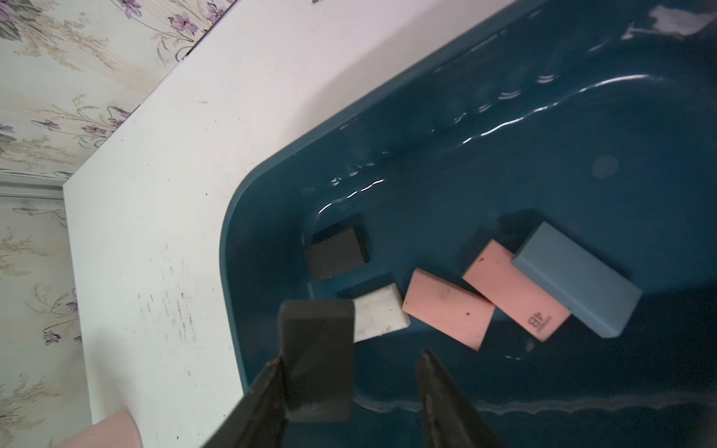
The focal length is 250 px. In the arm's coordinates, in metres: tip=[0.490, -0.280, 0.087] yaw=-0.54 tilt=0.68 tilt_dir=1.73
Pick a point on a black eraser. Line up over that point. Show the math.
Black eraser: pixel (314, 322)
Spot straight below the gripper: (354, 363)
Gap right in the image ≈ -0.005 m
Gap up in the image ≈ 0.019 m
Image right, in the arm's axes = (cos(yaw), sin(yaw)) = (cos(-0.54), sin(-0.54)) = (0.858, -0.514)
Image up, in the arm's axes = (-sin(yaw), cos(yaw)) = (0.514, 0.858)
Move = gap right × image right + gap up × image up = -0.005 × (0.858, -0.514) + 0.019 × (0.514, 0.858) = (0.005, 0.019) m
Target = tip + move = (0.490, -0.280) + (0.005, 0.019) = (0.495, -0.261) m
Length of the move = √(0.005² + 0.019²) = 0.01965 m
Lined up before the move (within 0.02 m)? 0.01965 < 0.02, so yes
